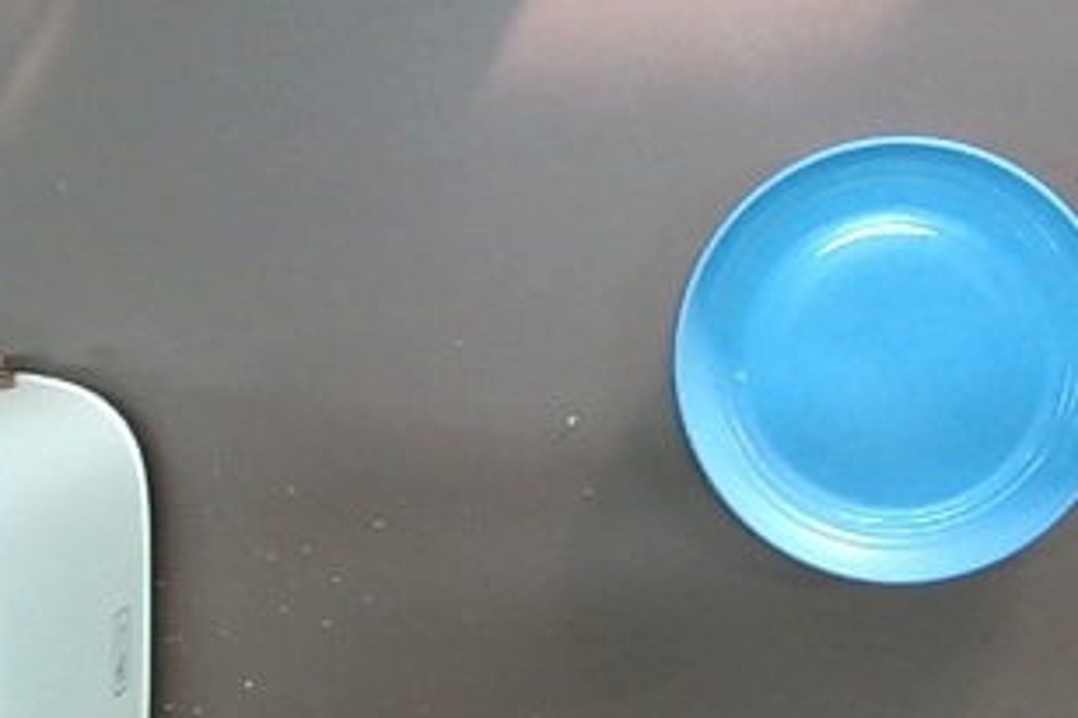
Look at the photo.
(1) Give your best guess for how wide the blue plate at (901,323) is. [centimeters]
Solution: 19.9 cm
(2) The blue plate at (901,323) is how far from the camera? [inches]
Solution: 24.2 in
